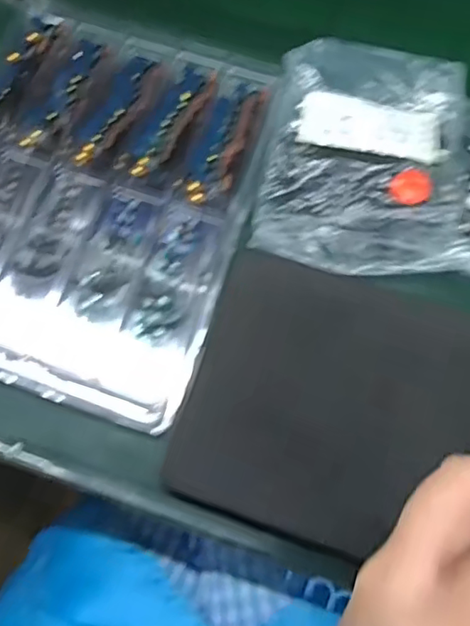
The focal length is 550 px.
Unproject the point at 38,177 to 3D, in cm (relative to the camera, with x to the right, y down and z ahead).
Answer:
(-13.6, -9.3, 36.5)

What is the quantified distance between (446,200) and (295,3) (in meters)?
0.785

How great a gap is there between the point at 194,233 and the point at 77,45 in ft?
0.610

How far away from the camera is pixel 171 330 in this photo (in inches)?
13.78

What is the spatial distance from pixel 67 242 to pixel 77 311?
4.5 centimetres

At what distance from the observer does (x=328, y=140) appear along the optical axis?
38.7 centimetres

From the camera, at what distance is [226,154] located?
0.384 metres

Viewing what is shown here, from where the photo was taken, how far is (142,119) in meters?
0.387

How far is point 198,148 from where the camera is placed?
15.09 inches

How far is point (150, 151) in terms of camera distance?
379mm

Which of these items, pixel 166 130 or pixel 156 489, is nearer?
pixel 156 489

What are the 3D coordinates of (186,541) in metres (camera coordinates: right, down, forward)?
(-0.041, 0.183, 0.492)

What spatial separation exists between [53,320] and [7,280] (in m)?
0.040

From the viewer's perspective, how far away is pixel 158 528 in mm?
498

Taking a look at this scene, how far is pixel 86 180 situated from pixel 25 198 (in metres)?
0.042

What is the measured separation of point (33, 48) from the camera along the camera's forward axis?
39.2 cm

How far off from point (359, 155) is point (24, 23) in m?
0.275

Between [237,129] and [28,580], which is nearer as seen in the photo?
[237,129]

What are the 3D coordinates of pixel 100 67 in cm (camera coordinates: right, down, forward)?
(-10.4, -19.1, 40.1)

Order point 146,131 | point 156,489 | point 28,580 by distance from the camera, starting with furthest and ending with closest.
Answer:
point 28,580 > point 146,131 > point 156,489

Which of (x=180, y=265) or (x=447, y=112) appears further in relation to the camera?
(x=447, y=112)

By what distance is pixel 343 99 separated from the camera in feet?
1.270

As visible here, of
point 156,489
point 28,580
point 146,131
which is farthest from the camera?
point 28,580
